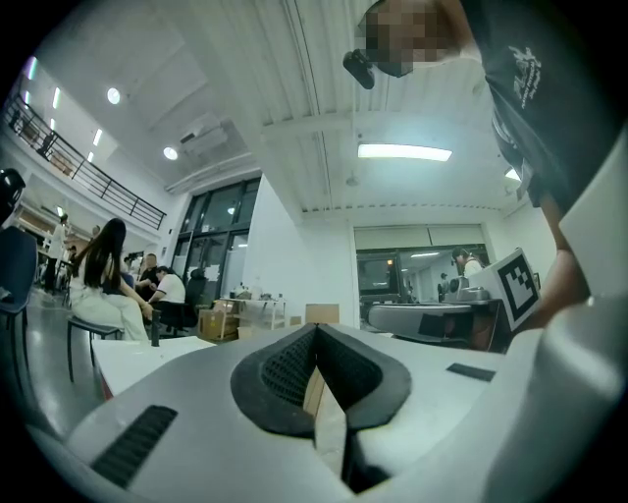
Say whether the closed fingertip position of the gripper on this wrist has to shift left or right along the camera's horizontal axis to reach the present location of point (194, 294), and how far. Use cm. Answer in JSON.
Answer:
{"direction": "left", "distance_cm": 169.1}

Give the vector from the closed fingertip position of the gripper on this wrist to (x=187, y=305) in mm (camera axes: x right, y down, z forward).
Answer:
(-1682, 724, 1420)

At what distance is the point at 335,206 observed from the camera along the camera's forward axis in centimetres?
317.5

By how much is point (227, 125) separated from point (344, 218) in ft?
14.483

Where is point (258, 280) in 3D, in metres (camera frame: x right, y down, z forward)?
(-1.206, 0.740, 3.069)

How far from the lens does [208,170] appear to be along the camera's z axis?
14.131 feet

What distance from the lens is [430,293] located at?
8.524ft

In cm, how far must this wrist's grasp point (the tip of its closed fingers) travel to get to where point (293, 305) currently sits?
288.7

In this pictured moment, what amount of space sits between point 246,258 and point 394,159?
11.754 ft

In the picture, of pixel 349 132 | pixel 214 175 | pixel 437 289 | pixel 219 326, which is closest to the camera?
pixel 349 132

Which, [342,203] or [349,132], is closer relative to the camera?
[349,132]

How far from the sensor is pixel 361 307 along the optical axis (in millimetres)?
2716

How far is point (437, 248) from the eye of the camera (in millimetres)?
2790

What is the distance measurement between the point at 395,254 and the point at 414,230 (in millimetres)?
758

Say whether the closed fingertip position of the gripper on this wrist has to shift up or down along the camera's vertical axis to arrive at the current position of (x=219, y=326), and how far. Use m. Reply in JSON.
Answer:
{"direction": "down", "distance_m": 1.392}

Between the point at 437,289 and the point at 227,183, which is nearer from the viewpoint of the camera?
the point at 437,289

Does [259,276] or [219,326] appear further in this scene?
[259,276]

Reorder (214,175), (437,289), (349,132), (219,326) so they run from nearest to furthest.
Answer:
1. (349,132)
2. (219,326)
3. (437,289)
4. (214,175)

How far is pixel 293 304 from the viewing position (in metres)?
2.763

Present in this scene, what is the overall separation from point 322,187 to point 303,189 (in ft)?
1.132

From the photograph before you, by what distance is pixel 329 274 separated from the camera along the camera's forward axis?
286.2 centimetres

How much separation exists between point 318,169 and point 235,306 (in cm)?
298.2

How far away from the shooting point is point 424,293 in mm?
2625

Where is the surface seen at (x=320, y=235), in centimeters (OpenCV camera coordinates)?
(15.0, -25.4, 319.5)

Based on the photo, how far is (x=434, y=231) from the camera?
2.877 meters

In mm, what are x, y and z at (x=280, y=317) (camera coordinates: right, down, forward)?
(-583, 1243, 2389)

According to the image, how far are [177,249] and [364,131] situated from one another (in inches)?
261.22
